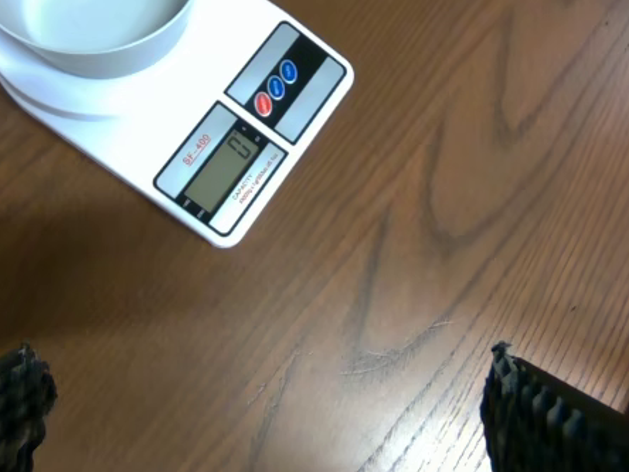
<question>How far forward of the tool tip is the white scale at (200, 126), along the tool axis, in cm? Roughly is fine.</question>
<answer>21</answer>
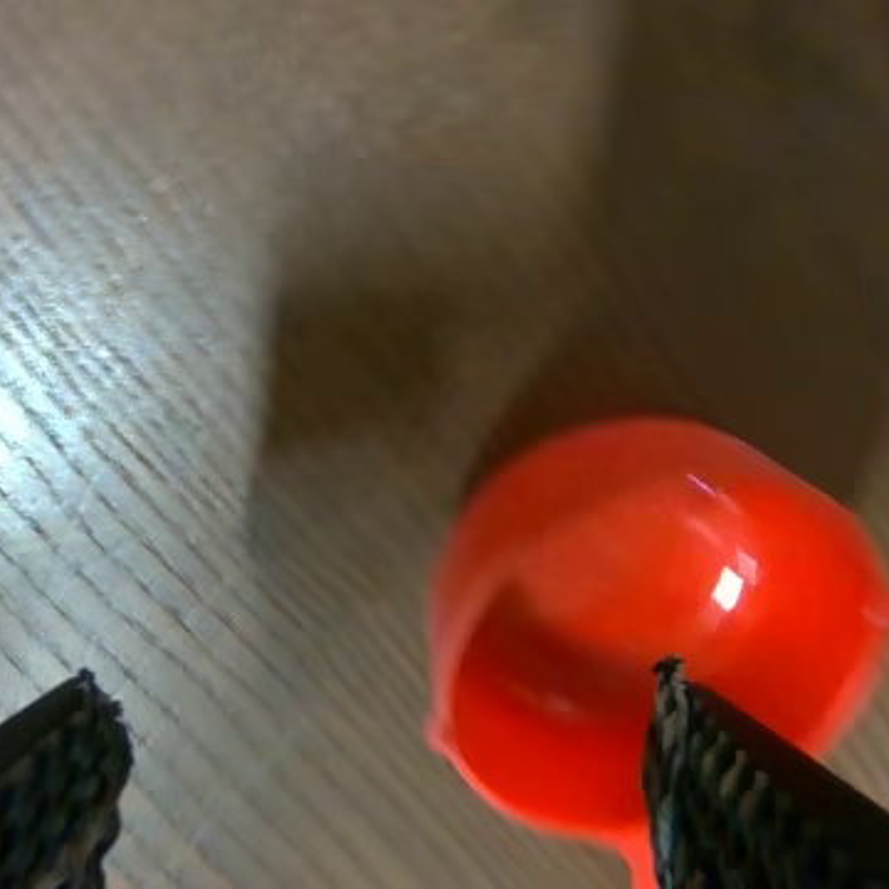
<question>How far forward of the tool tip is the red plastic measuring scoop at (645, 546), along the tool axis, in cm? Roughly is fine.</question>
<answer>4</answer>
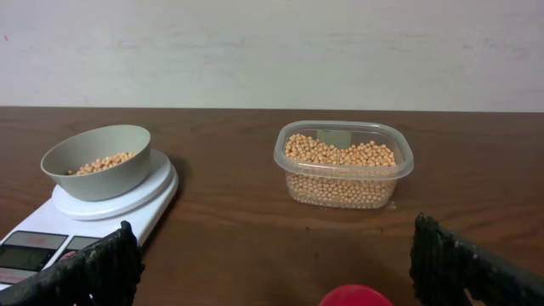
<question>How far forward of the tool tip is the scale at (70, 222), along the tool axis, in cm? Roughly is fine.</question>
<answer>18</answer>
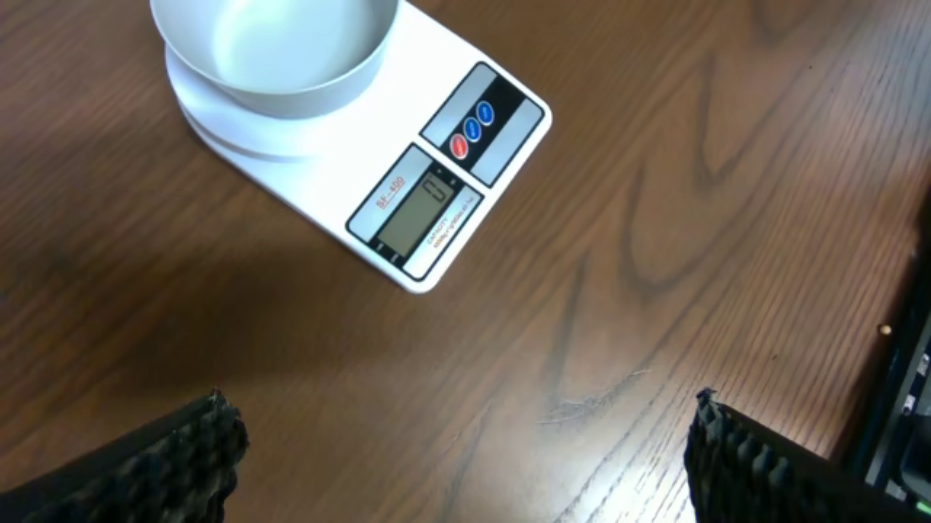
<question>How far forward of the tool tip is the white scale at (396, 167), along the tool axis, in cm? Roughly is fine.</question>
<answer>21</answer>
